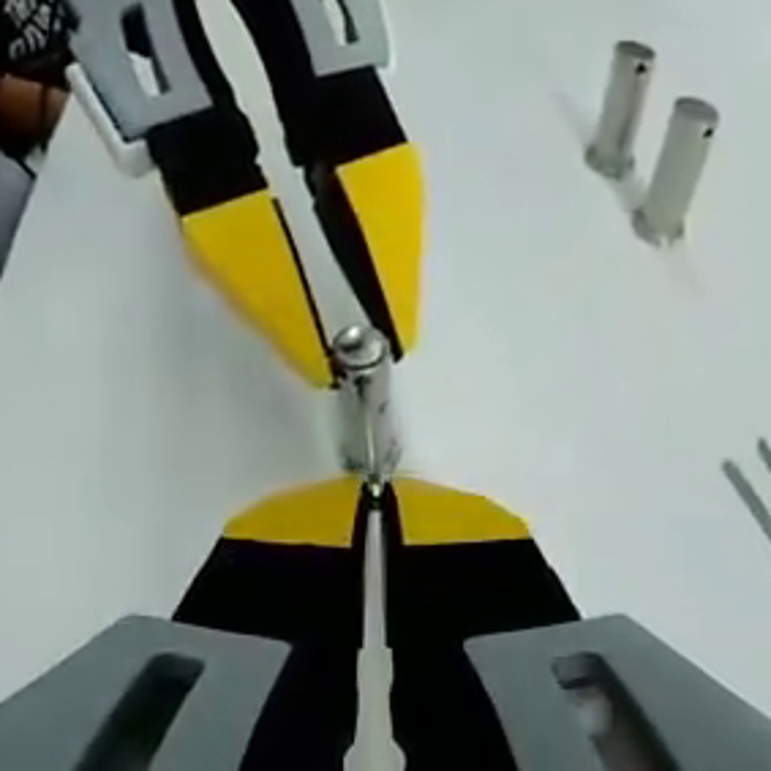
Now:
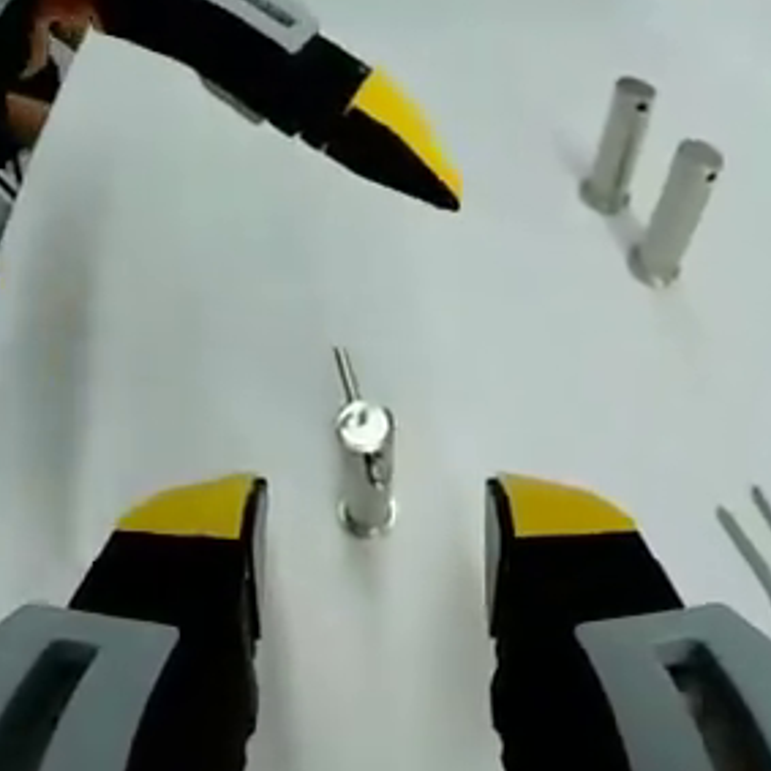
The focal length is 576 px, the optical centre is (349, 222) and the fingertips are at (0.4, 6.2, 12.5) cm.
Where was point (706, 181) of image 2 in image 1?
[704, 137]
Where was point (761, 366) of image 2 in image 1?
[764, 323]
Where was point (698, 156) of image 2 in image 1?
[695, 113]
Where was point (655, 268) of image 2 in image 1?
[659, 227]
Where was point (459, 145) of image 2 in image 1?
[468, 115]
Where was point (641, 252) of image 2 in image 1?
[645, 212]
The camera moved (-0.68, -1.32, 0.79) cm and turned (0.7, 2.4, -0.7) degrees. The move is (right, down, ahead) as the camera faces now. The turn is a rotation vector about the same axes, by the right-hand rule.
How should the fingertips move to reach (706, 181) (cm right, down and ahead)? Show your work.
Same point in image 1: (704, 137)
Lens distortion: large, but it has little effect on this depth
With the camera's turn undone = (704, 137) rotated by (-0.7, -2.4, 0.7) degrees = (672, 150)
Shift in x = 672 - 706 = -34 px
Pixels from centre = 672 - 349 = 323 px
Depth = (focal length × move right - pixels from centre × move ahead) / shift = (576 × (-0.68) - 323 × 0.79) / (-34) = (-391.68 - 255.17) / (-34) = -646.85 / (-34) = 19.0 cm
Right of the camera ≈ 13.7 cm
Down from the camera ≈ -1.6 cm
From the fingertips = (right, down, depth) - fingertips = (13.7, -1.6, 19.0) - (0.4, 6.2, 12.5) = (13.3, -7.8, 6.5) cm
If I closed now, would that point be between the fingertips? no
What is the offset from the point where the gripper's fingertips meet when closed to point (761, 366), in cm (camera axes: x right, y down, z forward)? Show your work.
Same point in image 1: (764, 323)
Lens distortion: too large to triangulate
Estimated depth ≈ 19.1 cm
Right of the camera ≈ 17.2 cm
Down from the camera ≈ 6.0 cm
From the fingertips = (right, down, depth) - fingertips = (17.2, 6.0, 19.1) - (0.4, 6.2, 12.5) = (16.8, -0.2, 6.6) cm
If I closed now, would that point be between the fingertips? no
